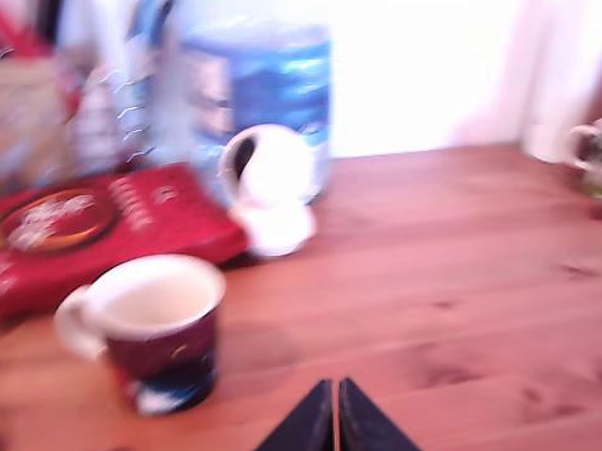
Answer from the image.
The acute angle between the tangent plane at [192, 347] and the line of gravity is 7 deg.
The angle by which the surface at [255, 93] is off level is 89 deg.
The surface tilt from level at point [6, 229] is 2 deg.
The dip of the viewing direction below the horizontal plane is 29 deg.
